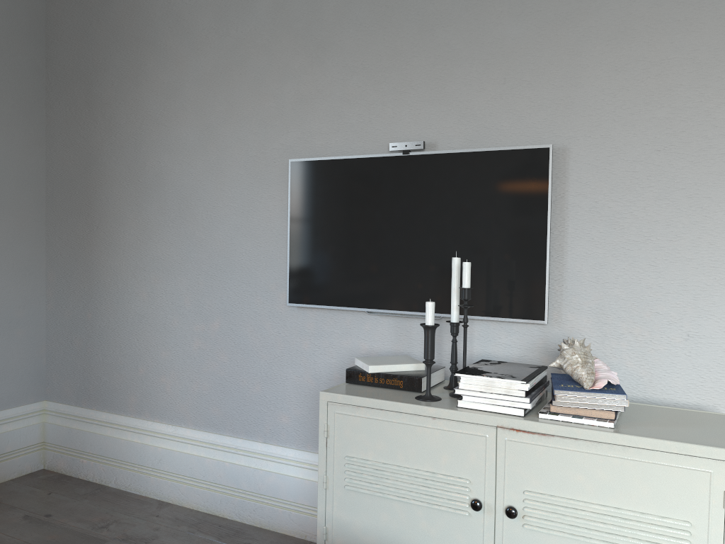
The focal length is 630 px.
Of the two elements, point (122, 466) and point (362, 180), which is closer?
point (362, 180)

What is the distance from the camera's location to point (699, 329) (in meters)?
1.96

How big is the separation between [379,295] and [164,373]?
1.23 m

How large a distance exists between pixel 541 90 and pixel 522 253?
0.56m

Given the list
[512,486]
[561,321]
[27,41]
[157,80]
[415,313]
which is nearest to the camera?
[512,486]

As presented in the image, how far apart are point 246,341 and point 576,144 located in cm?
158

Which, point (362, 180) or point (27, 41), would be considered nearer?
point (362, 180)

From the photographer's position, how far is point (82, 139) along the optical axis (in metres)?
3.22

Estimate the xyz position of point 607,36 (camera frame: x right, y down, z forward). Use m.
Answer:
(0.80, -0.76, 2.06)

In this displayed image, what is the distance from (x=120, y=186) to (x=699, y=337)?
8.52 ft

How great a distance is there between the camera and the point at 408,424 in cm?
185

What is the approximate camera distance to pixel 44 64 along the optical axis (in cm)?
333

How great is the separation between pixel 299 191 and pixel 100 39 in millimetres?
1452

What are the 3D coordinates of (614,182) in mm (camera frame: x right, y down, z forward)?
(827, -281, 2063)

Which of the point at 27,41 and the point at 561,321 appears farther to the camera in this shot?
the point at 27,41

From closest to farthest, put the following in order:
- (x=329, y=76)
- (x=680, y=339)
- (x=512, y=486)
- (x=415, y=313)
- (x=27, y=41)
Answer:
(x=512, y=486) → (x=680, y=339) → (x=415, y=313) → (x=329, y=76) → (x=27, y=41)

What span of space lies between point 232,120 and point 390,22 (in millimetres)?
825

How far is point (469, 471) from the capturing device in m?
1.77

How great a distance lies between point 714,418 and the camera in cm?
176

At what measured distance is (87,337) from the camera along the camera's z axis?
128 inches

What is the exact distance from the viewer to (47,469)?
132 inches

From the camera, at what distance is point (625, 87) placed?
2.04 m

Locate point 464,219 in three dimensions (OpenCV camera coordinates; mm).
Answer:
(368, -173, 2259)
